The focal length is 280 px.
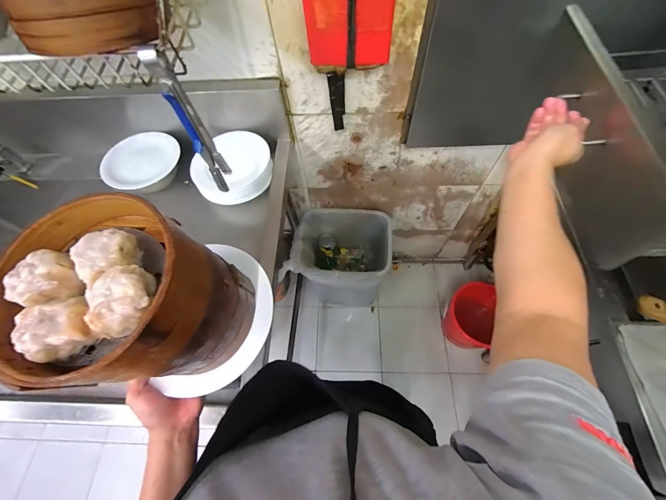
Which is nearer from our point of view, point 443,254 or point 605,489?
point 605,489

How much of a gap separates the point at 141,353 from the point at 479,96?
2.713 feet

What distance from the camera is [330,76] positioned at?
0.631 metres

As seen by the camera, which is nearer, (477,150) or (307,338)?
(477,150)

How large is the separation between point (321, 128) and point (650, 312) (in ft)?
2.528

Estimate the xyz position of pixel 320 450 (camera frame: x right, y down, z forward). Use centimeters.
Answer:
(-1.0, 16.4, 23.2)

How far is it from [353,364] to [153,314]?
4.130 ft

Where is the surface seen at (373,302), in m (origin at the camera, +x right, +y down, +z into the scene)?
(0.202, 0.266, 1.426)

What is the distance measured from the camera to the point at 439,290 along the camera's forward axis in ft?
4.700

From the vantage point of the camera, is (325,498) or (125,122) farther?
(125,122)

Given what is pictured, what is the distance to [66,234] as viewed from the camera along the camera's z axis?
24.7cm

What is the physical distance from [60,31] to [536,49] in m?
0.780

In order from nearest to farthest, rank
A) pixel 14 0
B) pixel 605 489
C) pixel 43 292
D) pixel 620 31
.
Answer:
pixel 605 489 → pixel 43 292 → pixel 14 0 → pixel 620 31

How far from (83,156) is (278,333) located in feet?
3.124

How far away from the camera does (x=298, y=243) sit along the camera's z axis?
3.351 feet

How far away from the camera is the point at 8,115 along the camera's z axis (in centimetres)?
81.9

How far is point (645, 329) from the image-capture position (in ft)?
1.834

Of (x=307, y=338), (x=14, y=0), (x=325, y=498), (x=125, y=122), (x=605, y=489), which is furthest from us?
(x=307, y=338)

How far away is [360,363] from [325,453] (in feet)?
3.863

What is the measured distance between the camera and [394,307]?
56.38 inches

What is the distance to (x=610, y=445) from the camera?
0.173 meters

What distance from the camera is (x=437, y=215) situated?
44.80 inches

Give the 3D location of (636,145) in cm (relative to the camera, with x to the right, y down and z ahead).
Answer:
(37.4, -12.9, 34.8)
